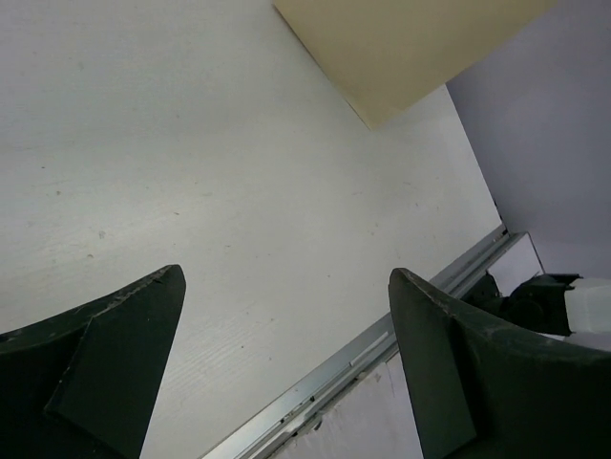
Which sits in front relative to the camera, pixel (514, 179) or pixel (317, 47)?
Comparing how far pixel (514, 179) and pixel (317, 47) are from the camera, the nearer is pixel (317, 47).
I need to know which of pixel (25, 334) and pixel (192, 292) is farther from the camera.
Comparing pixel (192, 292) and pixel (25, 334), the more distant object is pixel (192, 292).
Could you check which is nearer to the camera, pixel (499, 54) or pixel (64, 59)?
Between pixel (499, 54) and pixel (64, 59), the one closer to the camera is pixel (64, 59).
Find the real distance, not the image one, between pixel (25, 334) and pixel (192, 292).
Between pixel (25, 334) and pixel (192, 292), the distance is 0.262 meters.
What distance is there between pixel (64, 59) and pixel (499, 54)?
From pixel (64, 59) to pixel (499, 54) it is 0.689 meters.
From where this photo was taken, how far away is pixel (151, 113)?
The distance from the camera to pixel (151, 113) is 0.352 meters.
